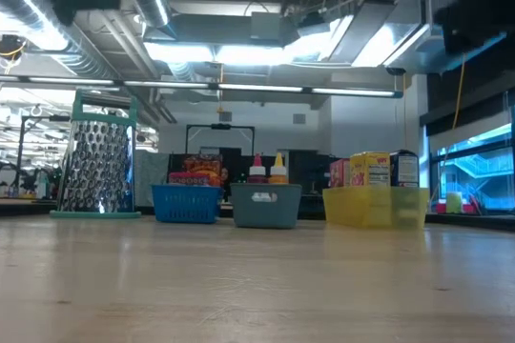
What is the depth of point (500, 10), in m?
0.29
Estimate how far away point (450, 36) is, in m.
0.39
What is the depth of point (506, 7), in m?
0.29
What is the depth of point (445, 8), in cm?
30.0
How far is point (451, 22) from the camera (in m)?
0.30
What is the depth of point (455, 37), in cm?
39.6
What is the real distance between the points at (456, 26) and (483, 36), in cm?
4.2
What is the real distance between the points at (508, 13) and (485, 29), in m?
0.03
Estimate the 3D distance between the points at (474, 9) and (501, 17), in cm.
2.5
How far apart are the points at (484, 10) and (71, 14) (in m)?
0.56
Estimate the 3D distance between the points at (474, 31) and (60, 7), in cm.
55.5
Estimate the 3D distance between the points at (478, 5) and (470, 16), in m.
0.01
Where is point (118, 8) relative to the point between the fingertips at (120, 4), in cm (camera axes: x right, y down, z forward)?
-0.3, 0.5, 0.0
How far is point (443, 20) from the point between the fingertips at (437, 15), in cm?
0.9
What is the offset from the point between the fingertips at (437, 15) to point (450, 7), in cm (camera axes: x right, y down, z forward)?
0.9, -0.5, -0.7
